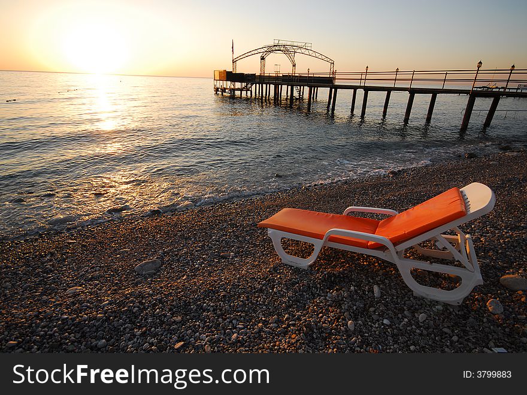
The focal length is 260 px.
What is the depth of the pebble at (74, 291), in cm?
351.6
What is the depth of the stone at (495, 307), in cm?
275.2
